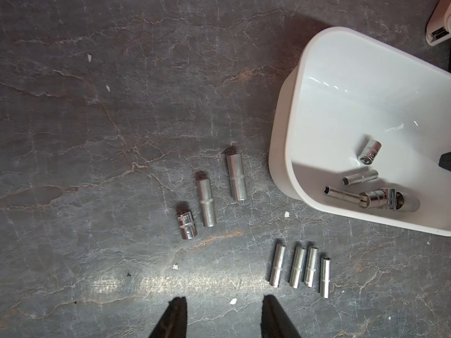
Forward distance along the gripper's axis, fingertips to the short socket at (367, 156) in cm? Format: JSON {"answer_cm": 20.1}
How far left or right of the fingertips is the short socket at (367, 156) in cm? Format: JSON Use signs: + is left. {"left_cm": -18.7}
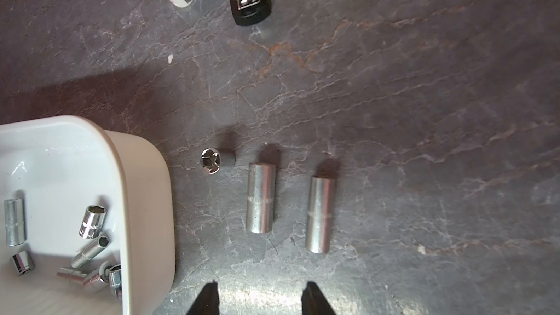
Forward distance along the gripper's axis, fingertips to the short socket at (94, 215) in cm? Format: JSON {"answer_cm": 11.9}
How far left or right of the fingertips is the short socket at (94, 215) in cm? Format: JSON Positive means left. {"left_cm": 15.6}
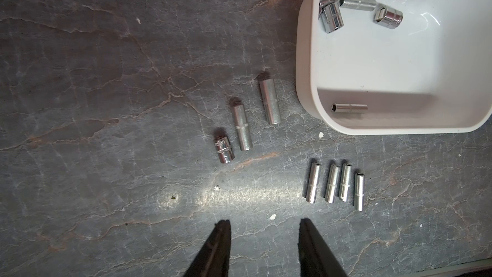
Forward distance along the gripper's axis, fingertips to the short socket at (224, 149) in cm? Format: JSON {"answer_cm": 10.5}
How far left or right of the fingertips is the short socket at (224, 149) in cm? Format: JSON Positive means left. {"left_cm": 4.2}
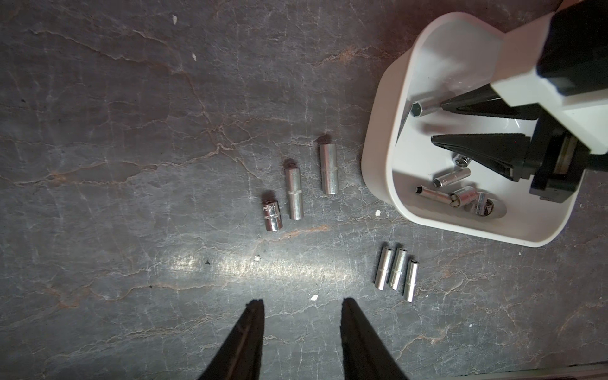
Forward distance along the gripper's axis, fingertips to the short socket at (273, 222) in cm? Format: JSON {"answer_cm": 10.8}
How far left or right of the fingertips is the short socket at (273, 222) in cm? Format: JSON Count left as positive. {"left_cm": 2.7}
